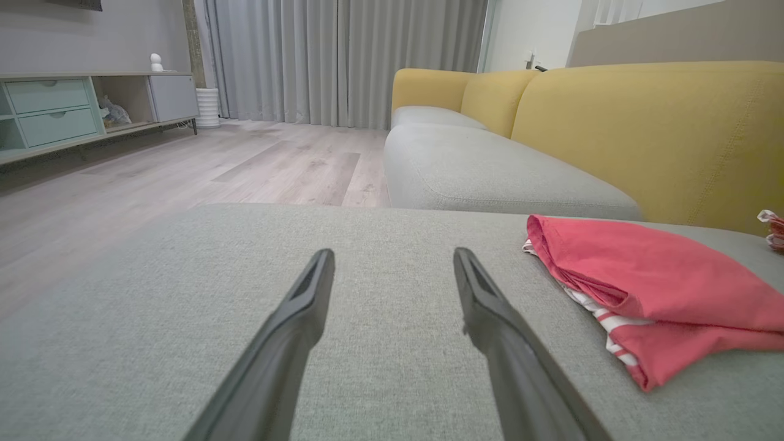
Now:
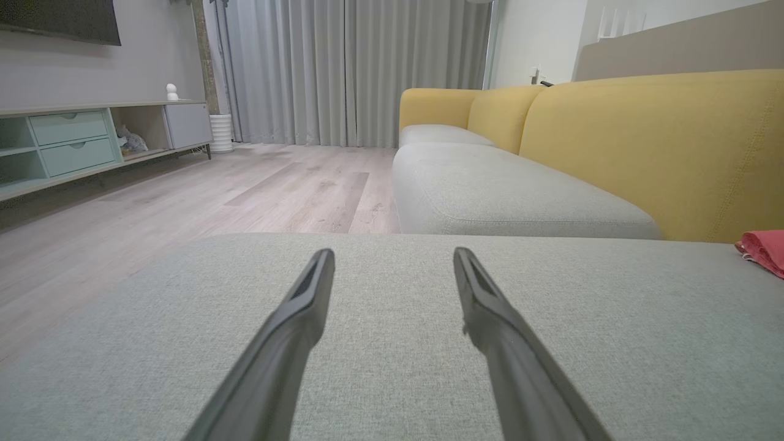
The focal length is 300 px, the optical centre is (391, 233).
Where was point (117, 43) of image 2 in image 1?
[98, 8]
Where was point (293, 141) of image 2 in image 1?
[282, 118]
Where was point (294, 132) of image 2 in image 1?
[283, 110]
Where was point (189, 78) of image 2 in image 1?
[174, 49]
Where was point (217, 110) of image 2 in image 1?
[203, 83]
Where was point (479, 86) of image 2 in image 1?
[473, 68]
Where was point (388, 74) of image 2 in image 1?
[382, 53]
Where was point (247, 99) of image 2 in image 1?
[235, 73]
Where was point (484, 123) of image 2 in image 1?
[477, 107]
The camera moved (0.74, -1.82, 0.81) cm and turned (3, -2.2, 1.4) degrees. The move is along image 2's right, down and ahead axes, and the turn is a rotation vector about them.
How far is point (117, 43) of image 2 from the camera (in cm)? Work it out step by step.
Same point in image 1: (98, 8)
Lens distortion: too large to triangulate
Estimated depth ~ 190.2 cm
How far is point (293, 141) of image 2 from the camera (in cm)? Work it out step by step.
Same point in image 1: (282, 118)
Lens distortion: small
With the camera's turn undone = (282, 118) rotated by (-3, 2.2, -1.4) degrees = (294, 139)
Shift in y = 139 - 141 = -2 px, too small to triangulate
Estimated depth ~ 357.7 cm
